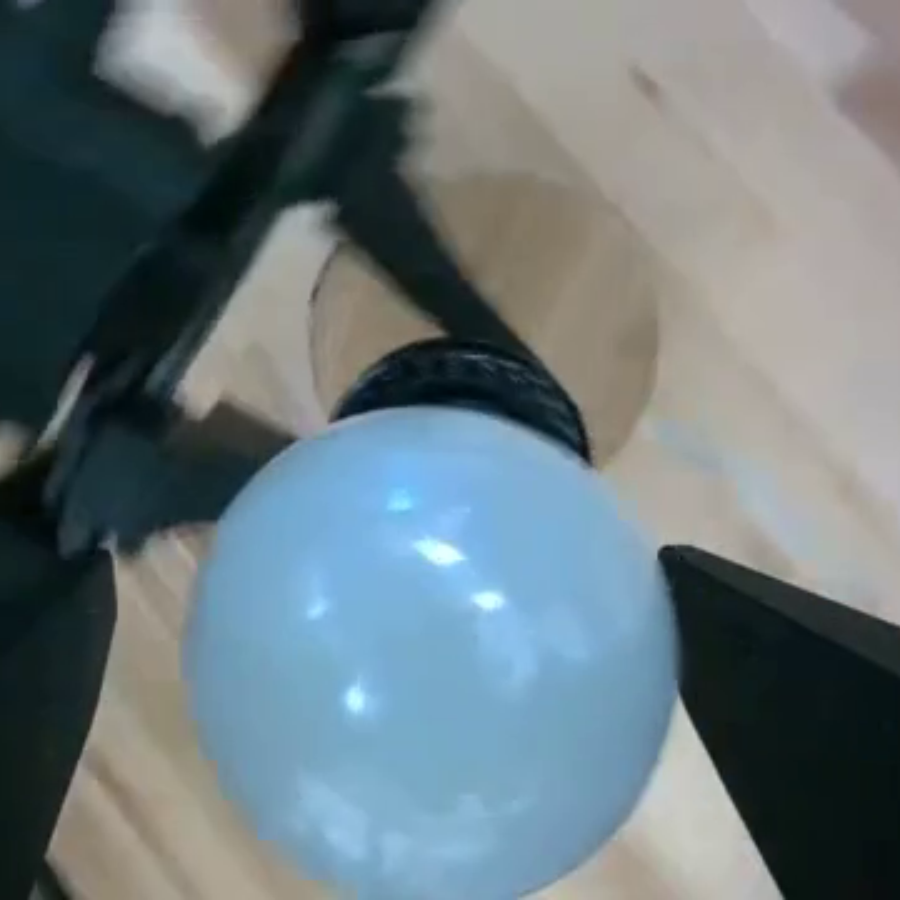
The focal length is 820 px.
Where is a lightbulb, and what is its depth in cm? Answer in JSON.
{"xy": [426, 656], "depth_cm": 8.5}
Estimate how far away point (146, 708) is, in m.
0.468
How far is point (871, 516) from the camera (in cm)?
35.7
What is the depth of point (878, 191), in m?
0.346
